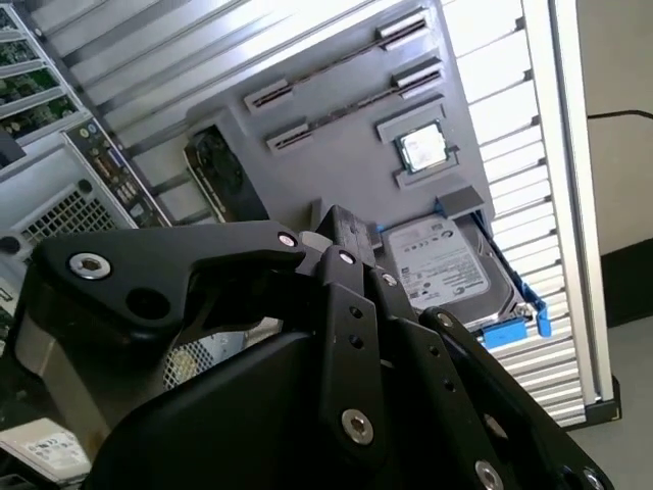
- In this image, is the ram near column 336, row 64 over 500 mm away from the camera?
A. Yes B. No
- B.
- Say the depth of the silver chip near column 422, row 149.
A. 166 mm B. 333 mm C. 83 mm
- B.
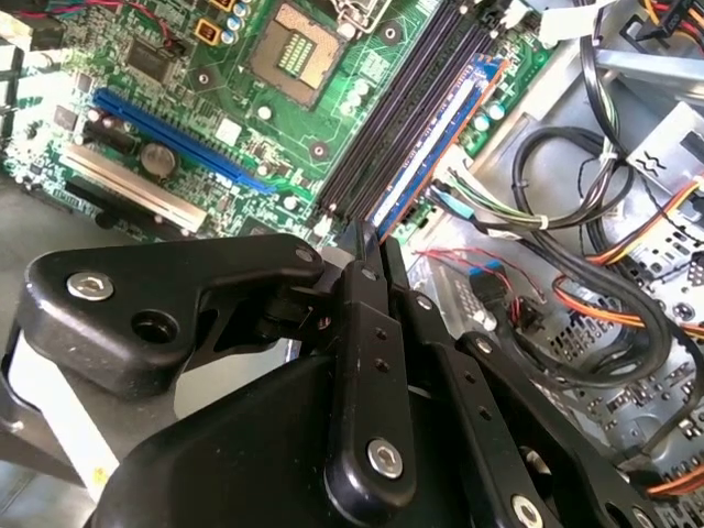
- In this image, is the ram near column 430, row 161 over 390 mm away from the camera?
A. No B. Yes
- A.
- Say the depth of the spot at column 427, row 237.
A. 307 mm B. 146 mm C. 1362 mm D. 646 mm
- A.
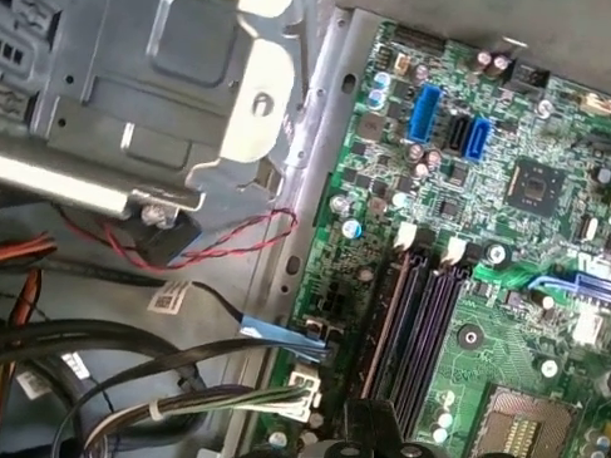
- In this image, is the spot at column 43, row 187 over 40 mm away from the camera?
A. Yes B. No
- A.
- Say the depth of the ram near column 377, row 339.
A. 648 mm B. 303 mm C. 208 mm D. 444 mm
- C.
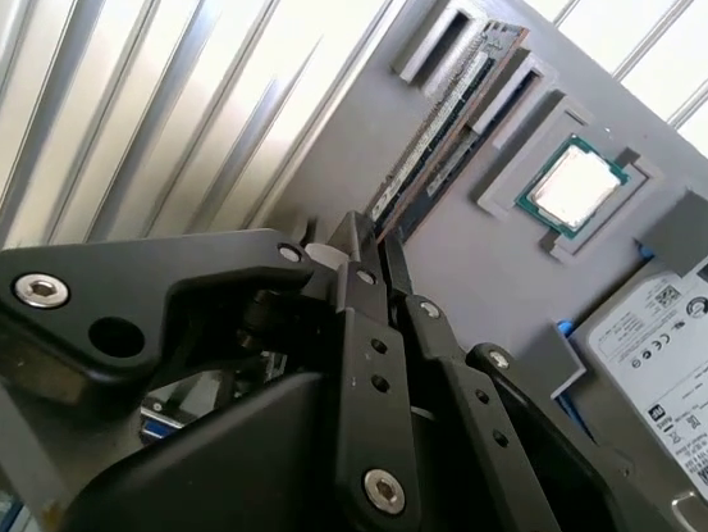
- In this image, is the hard drive near column 691, row 381 over 160 mm away from the camera?
A. No B. Yes
- B.
- Say the depth of the spot at column 33, row 9.
A. 124 mm B. 199 mm C. 317 mm
- B.
